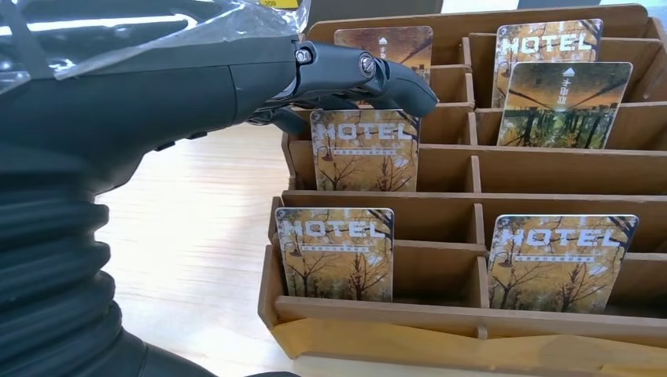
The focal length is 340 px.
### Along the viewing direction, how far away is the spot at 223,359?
approximately 0.203 metres

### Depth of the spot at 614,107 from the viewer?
approximately 0.164 metres

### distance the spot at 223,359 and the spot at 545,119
approximately 0.225 metres

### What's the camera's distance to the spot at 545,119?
approximately 0.171 metres

